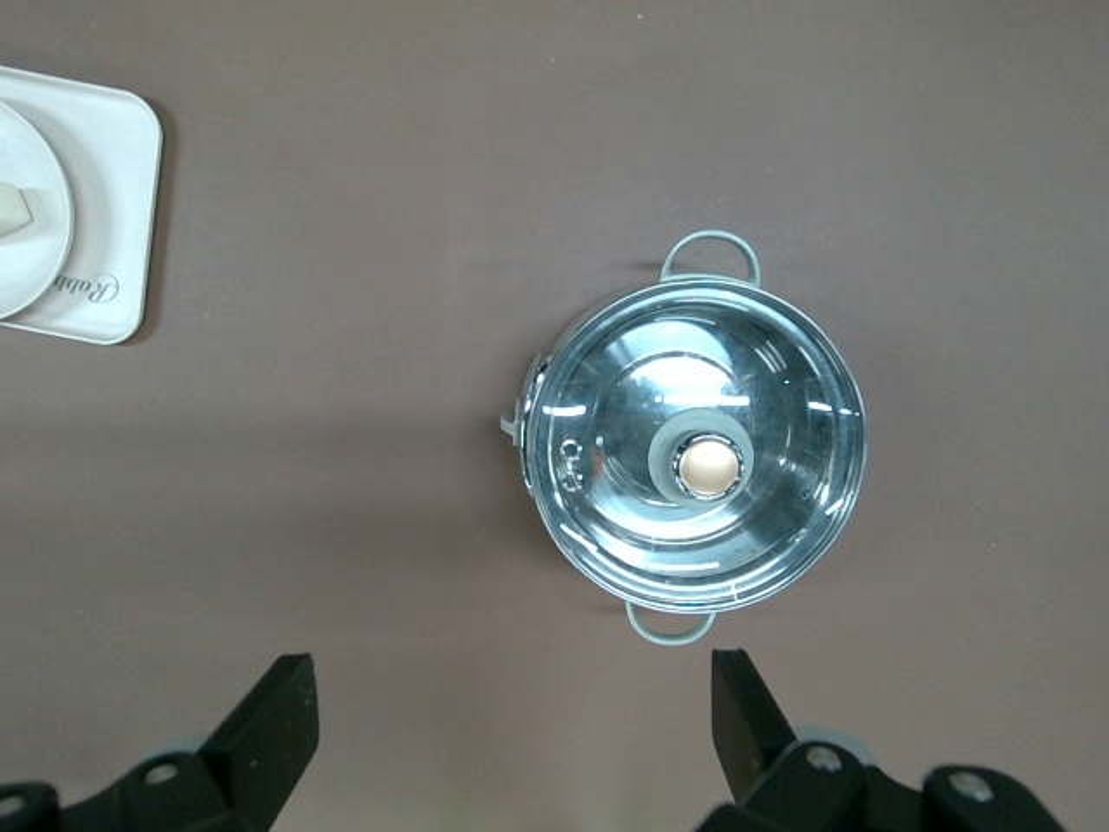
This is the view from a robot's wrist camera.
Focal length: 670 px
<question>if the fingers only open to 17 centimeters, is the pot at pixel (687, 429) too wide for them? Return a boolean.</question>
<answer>true</answer>
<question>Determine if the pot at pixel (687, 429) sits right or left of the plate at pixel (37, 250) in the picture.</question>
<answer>right</answer>
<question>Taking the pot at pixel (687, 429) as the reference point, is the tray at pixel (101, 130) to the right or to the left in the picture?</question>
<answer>left</answer>
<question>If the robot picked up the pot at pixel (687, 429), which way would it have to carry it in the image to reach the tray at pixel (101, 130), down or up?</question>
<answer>up</answer>
